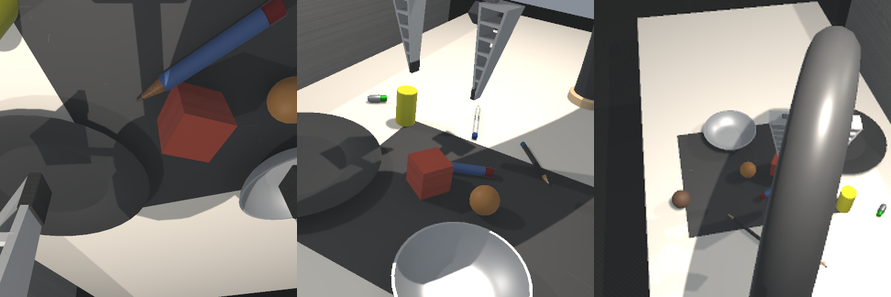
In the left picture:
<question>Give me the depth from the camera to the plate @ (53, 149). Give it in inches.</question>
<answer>It's roughly 10.5 inches from the lens.</answer>
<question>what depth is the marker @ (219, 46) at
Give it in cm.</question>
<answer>The depth is 18.8 centimetres.</answer>
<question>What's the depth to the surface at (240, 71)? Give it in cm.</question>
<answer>Depth: 22.1 centimetres.</answer>
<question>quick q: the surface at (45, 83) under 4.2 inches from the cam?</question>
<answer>no</answer>
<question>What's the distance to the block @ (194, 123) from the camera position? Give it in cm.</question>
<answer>Roughly 19.7 centimetres from the viewpoint.</answer>
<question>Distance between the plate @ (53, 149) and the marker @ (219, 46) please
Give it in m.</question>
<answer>I'd say 0.190 metres.</answer>
